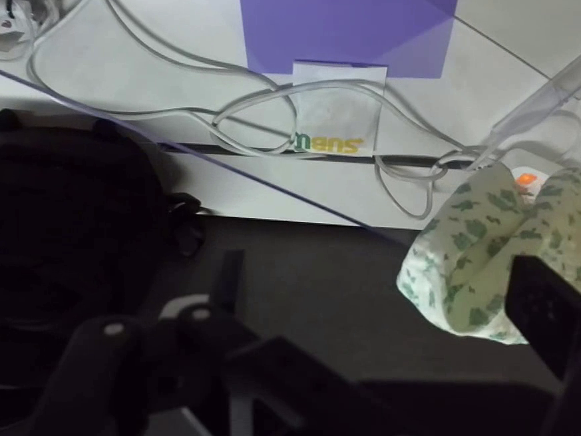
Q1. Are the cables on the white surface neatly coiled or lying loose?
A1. Lying loose in loops

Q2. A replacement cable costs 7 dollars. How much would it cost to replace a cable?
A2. A replacement cable costs 7 dollars.

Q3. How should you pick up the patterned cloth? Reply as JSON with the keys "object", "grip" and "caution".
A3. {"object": "patterned cloth", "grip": "pinch a raised fold and lift slowly", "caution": "avoid snagging the nearby cables"}

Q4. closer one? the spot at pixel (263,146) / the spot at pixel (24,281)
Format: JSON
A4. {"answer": "spot at pixel (24,281)"}

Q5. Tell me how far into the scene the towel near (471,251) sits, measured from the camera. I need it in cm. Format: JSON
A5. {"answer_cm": 27.9}

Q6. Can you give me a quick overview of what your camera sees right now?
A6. I see a white surface with a purple patch, loose pale cables and a small white square printed with green and yellow letters. On the right is a light cloth with a green pattern, and a dark bag-like shape sits in shadow on the left. Parts of my dark gripper show along the bottom and right edges.

